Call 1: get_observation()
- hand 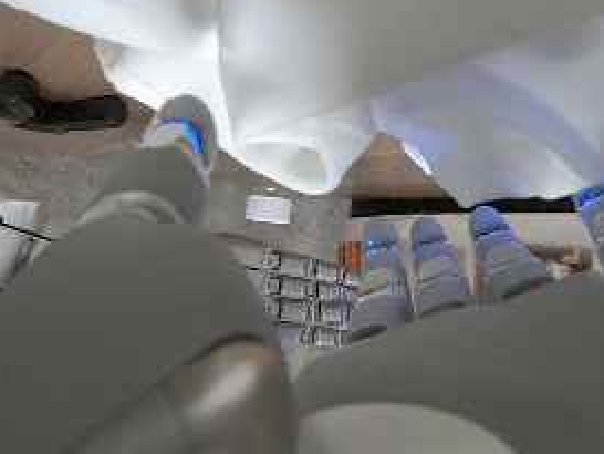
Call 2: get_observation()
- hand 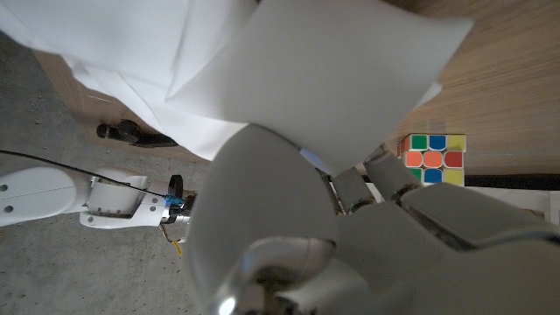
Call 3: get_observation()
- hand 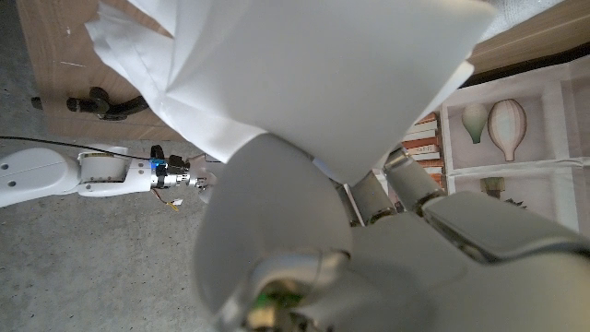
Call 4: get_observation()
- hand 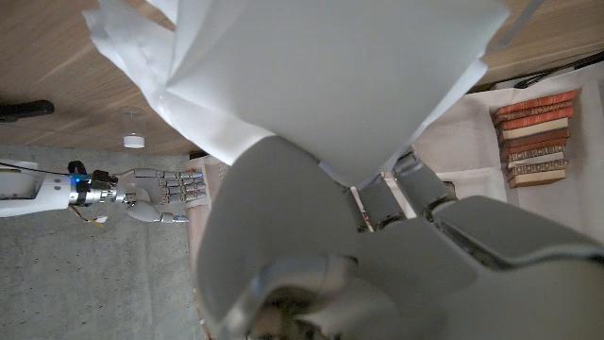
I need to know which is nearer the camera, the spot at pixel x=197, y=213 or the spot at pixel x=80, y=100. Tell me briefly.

the spot at pixel x=80, y=100

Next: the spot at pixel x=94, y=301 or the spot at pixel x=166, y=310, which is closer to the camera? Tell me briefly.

the spot at pixel x=94, y=301

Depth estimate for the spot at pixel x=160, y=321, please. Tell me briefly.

992 mm.

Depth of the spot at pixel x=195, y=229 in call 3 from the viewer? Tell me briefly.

It's about 930 mm away.

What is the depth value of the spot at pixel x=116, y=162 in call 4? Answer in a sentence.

The spot at pixel x=116, y=162 in call 4 sits about 881 mm away.

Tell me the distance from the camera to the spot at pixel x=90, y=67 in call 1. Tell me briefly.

Roughly 321 mm from the viewpoint.

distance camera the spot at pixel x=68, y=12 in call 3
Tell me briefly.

215 mm from the camera.

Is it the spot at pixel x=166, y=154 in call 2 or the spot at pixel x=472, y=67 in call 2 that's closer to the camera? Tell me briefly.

The spot at pixel x=472, y=67 in call 2, I think.

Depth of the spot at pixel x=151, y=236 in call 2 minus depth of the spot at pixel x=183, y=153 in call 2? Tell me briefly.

125 mm.

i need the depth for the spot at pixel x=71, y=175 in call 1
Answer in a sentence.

The camera is 802 mm from the spot at pixel x=71, y=175 in call 1.

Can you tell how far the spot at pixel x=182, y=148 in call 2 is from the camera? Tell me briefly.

The depth is 499 mm.

